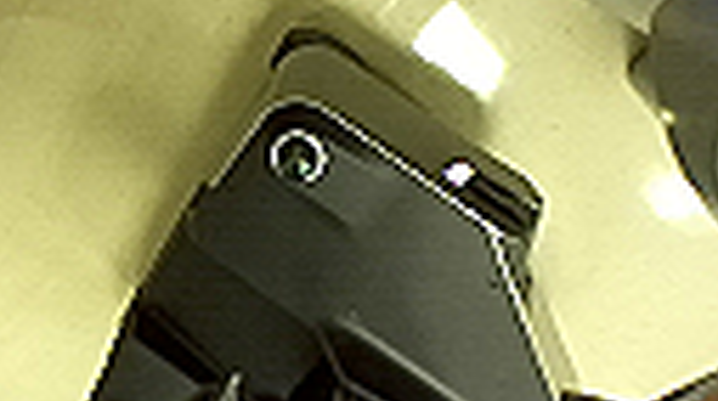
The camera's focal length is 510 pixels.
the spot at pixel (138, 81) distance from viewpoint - 78 cm.
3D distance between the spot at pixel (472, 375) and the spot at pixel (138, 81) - 63 cm.
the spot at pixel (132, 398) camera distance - 70 cm.
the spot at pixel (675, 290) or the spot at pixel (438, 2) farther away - The spot at pixel (675, 290).
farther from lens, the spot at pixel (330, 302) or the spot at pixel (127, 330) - The spot at pixel (127, 330).
